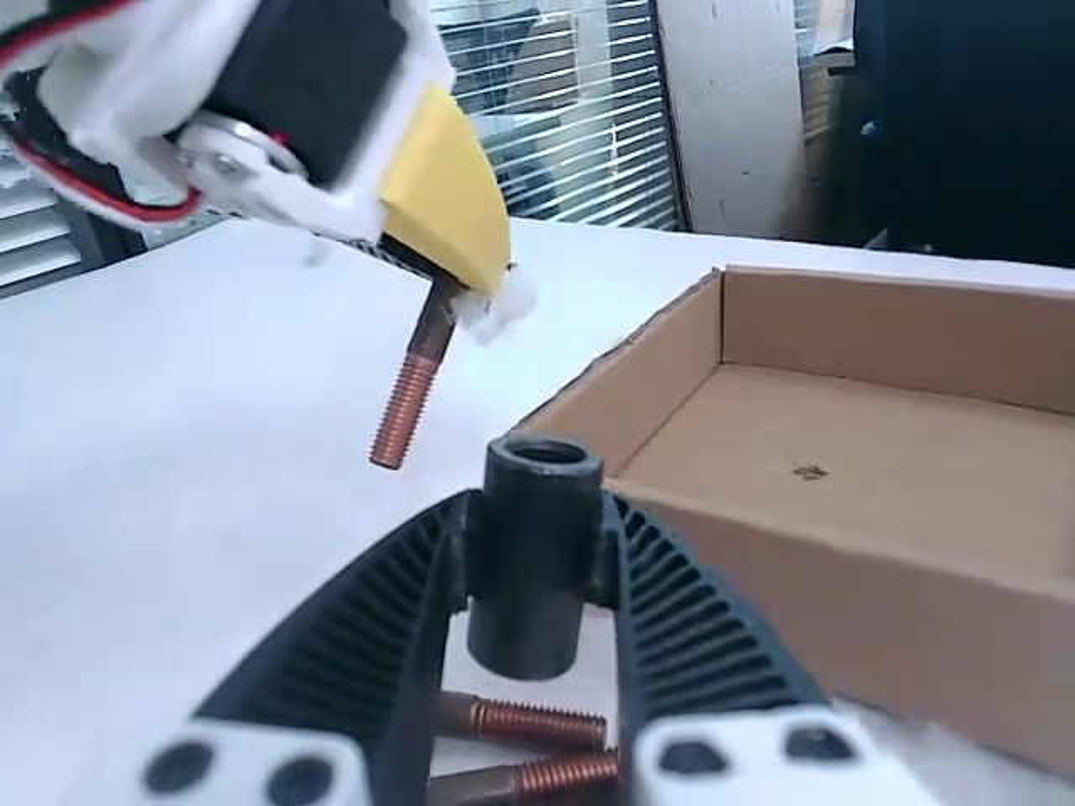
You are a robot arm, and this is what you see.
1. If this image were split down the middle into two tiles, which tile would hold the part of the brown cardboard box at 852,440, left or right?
right
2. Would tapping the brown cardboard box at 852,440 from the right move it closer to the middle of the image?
yes
